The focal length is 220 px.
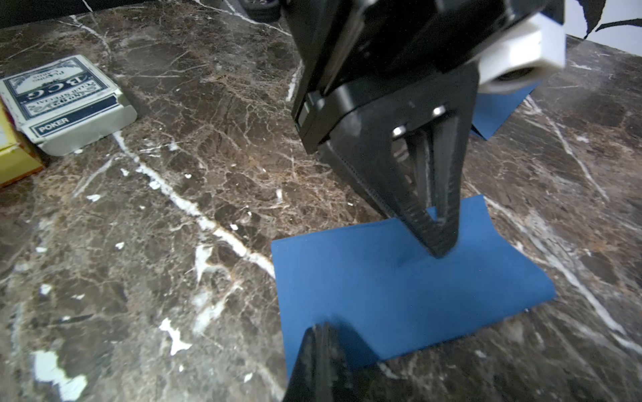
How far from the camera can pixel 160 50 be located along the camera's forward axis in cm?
26.8

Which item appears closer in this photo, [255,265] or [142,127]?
[255,265]

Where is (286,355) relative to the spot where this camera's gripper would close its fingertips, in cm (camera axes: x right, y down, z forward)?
(-1.4, 0.9, 0.2)

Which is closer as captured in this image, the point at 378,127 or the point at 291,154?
the point at 378,127

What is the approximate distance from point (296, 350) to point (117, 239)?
0.12m

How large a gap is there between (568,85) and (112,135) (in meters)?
0.43

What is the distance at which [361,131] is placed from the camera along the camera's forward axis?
0.08 metres

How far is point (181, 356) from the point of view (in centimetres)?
9.9

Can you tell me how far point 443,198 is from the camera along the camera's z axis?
0.11 m

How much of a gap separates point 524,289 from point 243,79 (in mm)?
269

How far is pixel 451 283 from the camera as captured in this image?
11.1 centimetres

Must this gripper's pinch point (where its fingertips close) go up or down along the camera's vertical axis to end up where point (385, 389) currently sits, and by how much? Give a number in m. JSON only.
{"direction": "down", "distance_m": 0.020}

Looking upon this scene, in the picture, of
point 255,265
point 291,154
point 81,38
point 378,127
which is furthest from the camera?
point 81,38

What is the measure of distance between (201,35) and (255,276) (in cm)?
32.0

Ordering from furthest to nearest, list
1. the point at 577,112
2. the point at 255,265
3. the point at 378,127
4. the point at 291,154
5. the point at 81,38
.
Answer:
the point at 81,38 → the point at 577,112 → the point at 291,154 → the point at 255,265 → the point at 378,127

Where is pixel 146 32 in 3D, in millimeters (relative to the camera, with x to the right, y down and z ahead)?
(-226, -214, 296)

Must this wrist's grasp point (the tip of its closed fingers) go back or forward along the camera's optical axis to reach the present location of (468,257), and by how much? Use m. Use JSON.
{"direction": "forward", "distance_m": 0.022}

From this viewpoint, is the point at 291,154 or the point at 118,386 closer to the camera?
the point at 118,386

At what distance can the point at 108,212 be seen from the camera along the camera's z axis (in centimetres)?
13.9

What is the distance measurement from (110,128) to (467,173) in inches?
10.81

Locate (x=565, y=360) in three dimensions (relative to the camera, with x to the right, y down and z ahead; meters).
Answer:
(0.110, 0.063, 0.099)

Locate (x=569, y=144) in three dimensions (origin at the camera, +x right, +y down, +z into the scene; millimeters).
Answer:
(201, -47, 179)

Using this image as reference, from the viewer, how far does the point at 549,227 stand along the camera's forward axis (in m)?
0.14

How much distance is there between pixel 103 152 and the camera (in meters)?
0.17

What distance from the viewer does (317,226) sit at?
0.443ft

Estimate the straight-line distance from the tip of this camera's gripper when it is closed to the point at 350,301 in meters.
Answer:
0.02

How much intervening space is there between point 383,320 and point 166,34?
0.39 metres
